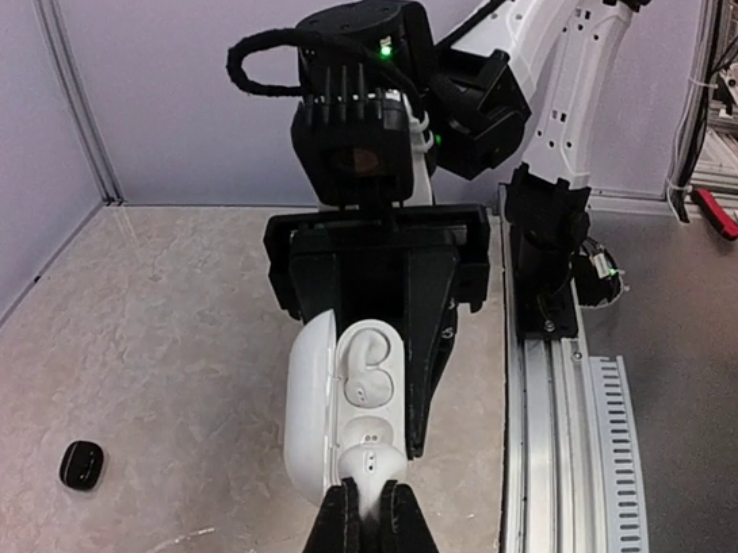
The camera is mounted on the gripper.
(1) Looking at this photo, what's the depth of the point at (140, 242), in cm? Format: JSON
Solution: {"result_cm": 69.8}
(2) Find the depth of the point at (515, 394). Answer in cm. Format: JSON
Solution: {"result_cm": 44.8}
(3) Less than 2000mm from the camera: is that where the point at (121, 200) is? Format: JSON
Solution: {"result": true}
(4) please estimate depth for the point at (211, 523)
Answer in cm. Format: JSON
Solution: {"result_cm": 36.8}
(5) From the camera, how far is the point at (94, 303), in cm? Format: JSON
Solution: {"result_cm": 59.8}
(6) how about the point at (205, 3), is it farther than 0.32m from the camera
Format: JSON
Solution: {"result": true}
